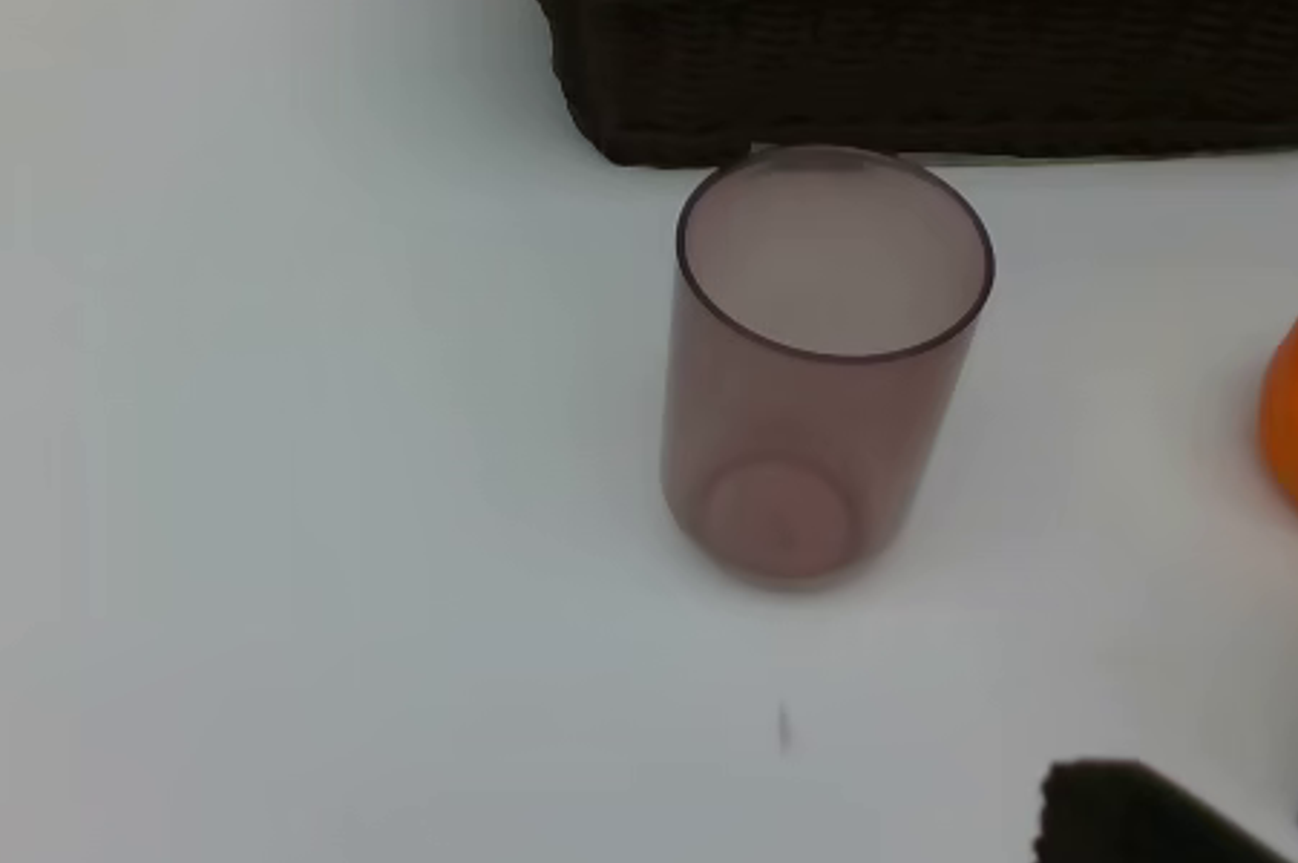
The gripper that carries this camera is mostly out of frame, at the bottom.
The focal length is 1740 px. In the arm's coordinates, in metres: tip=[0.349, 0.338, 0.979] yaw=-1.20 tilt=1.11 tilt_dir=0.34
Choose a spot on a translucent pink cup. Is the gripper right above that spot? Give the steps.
Translucent pink cup: pixel (836, 268)
Where the gripper would land: below the picture
Error right in the picture ≈ 0.095 m
Error up in the picture ≈ 0.229 m
Picture right, in the arm's axes = (cos(yaw), sin(yaw)) = (cos(-1.20), sin(-1.20)) = (0.362, -0.932)
Picture up, in the arm's axes = (-sin(yaw), cos(yaw)) = (0.932, 0.362)
Move = error right × picture right + error up × picture up = 0.095 × (0.362, -0.932) + 0.229 × (0.932, 0.362) = (0.248, -0.006) m
New position = tip + move = (0.349, 0.338) + (0.248, -0.006) = (0.597, 0.332) m
Distance to move = √(0.248² + (-0.006)²) = 0.248 m
Lined up (within 0.02 m)? 0.248 ≥ 0.02, so no
